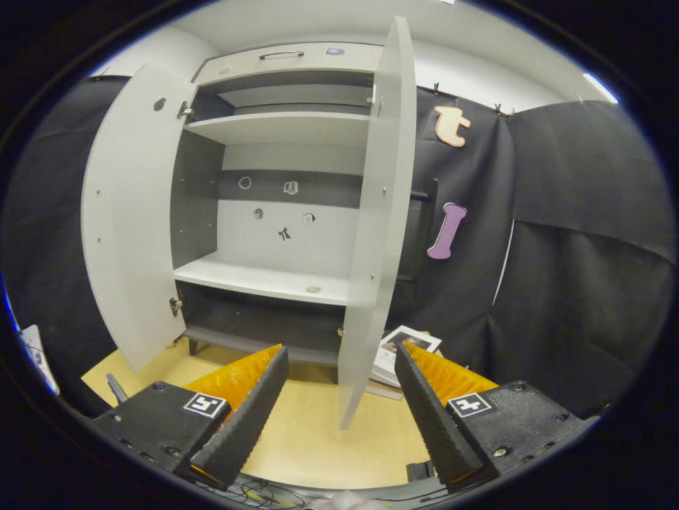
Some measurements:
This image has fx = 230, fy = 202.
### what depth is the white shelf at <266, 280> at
22.1 inches

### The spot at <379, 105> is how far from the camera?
11.2 inches

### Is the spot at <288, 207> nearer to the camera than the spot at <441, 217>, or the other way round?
The spot at <288, 207>

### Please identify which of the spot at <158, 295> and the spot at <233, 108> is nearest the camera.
The spot at <158, 295>

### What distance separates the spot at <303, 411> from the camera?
17.2 inches

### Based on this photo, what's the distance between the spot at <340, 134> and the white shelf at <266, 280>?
18.6 inches

